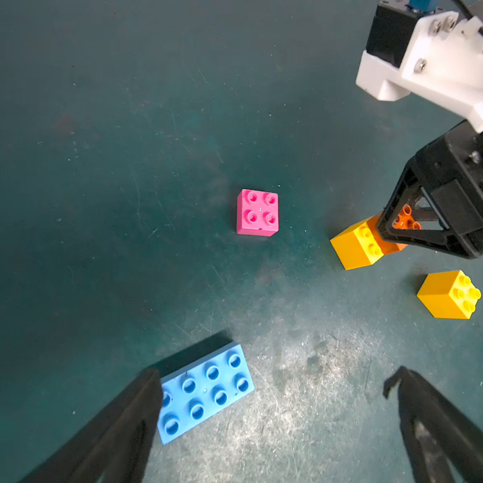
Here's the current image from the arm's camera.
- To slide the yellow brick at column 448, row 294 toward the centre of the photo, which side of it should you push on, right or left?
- right
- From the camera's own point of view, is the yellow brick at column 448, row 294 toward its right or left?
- right
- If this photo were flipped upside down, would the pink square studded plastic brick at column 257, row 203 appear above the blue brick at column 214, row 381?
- no
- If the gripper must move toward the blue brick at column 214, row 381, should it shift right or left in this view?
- left
